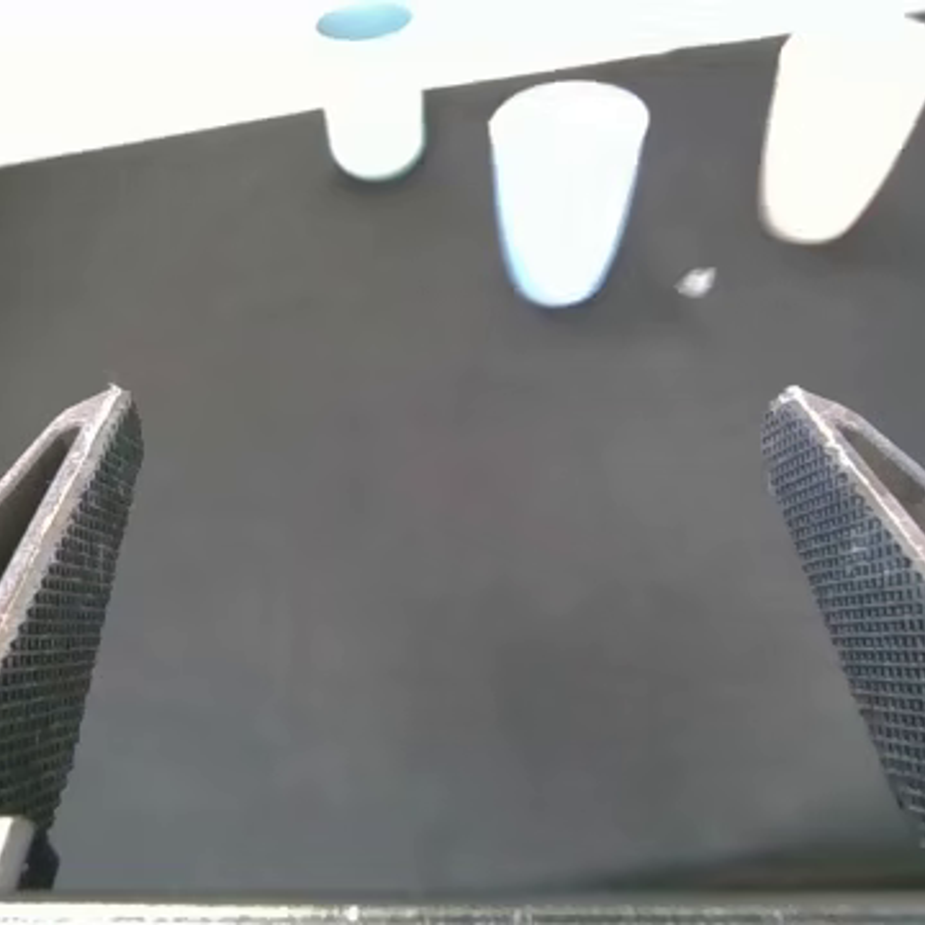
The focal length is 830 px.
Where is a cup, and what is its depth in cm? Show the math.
Pixel: (571, 127)
Endpoints: (569, 83), (569, 304)
Span in the image = 304 - 83 = 221 px
Actual span: about 11.9 cm
Depth = focal length * actual span / span in the image = 830 * 11.9 / 221 = 44.7 cm
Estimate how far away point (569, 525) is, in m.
0.390
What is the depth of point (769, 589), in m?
0.356
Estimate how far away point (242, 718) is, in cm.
34.7
